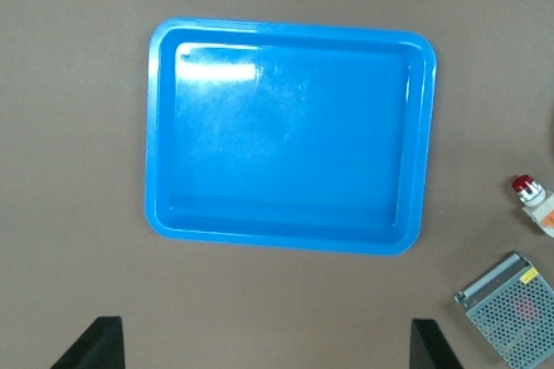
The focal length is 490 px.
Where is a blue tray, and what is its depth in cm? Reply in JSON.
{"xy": [288, 130], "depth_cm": 60.2}
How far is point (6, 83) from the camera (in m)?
0.604
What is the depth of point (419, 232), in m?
0.614
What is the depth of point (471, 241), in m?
0.613
